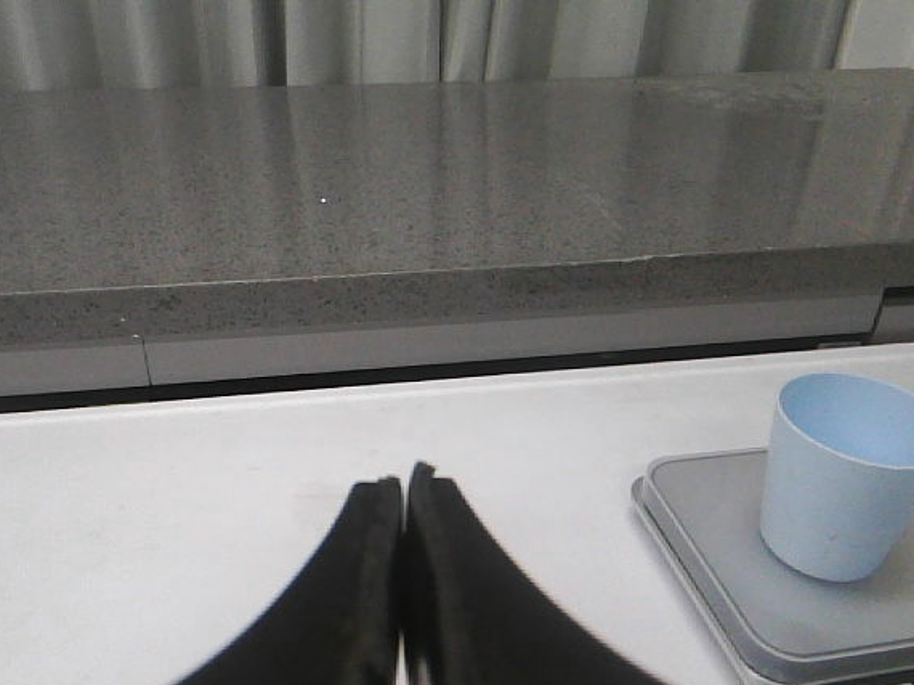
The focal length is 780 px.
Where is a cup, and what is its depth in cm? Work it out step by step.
Position in the image: (837, 504)
Edges: (829, 580), (853, 376)
Apparent size = √((853 - 829)² + (580 - 376)²) = 205 px
Actual size ≈ 10.1 cm
Distance from the camera = focal length × actual size / apparent size = 780 × 10.1 / 205 = 38.4 cm
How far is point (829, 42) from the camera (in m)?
1.18
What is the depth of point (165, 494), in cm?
49.8
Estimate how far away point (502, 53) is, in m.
1.12
